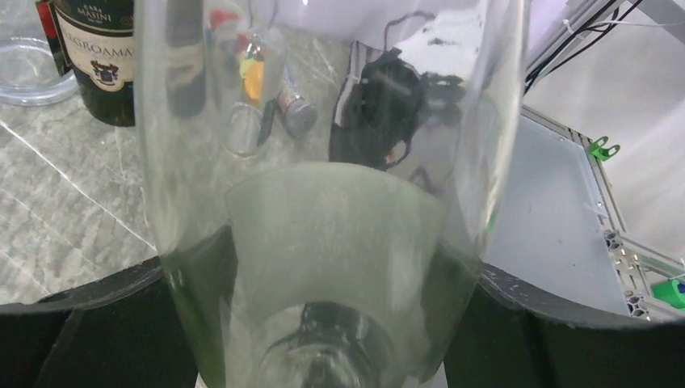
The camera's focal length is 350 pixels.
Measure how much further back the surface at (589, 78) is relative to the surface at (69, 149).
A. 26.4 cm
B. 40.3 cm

B.

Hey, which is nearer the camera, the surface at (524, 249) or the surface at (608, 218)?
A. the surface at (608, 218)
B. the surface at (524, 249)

B.

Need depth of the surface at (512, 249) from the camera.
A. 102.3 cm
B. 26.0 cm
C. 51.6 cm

C.

